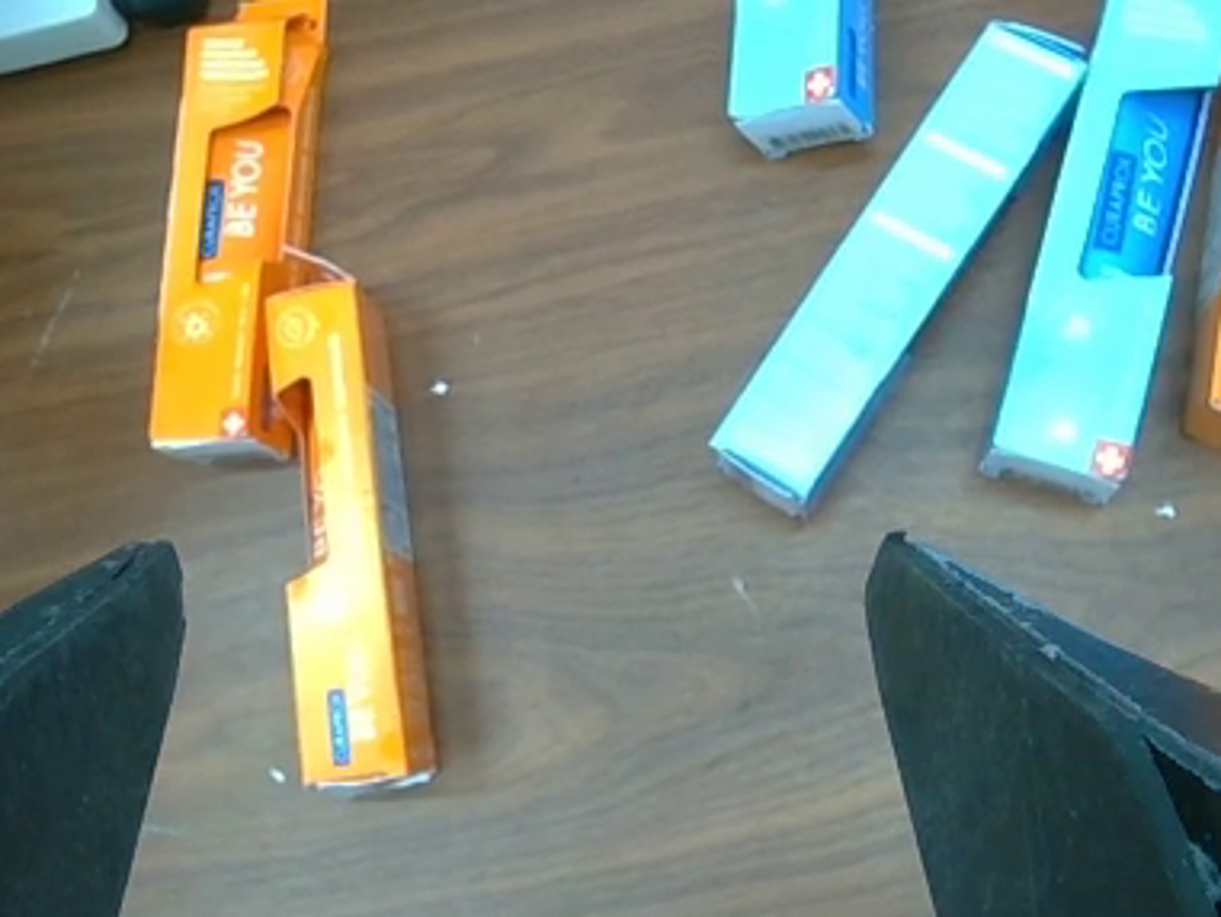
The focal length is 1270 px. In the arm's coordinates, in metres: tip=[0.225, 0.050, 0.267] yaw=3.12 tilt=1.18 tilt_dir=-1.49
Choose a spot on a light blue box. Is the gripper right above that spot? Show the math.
Light blue box: pixel (831, 367)
Spot straight below the gripper: (724, 709)
Error right in the image ≈ 0.038 m
Error up in the image ≈ 0.095 m
Image right, in the arm's axes = (cos(yaw), sin(yaw)) = (cos(3.12), sin(3.12)) = (-1.000, 0.022)
Image up, in the arm's axes = (-sin(yaw), cos(yaw)) = (-0.022, -1.000)
Move = error right × image right + error up × image up = 0.038 × (-1.000, 0.022) + 0.095 × (-0.022, -1.000) = (-0.040, -0.094) m
Target = tip + move = (0.225, 0.050) + (-0.040, -0.094) = (0.185, -0.044) m
Length of the move = √((-0.040)² + (-0.094)²) = 0.102 m
Lined up (within 0.02 m)? 0.102 ≥ 0.02, so no
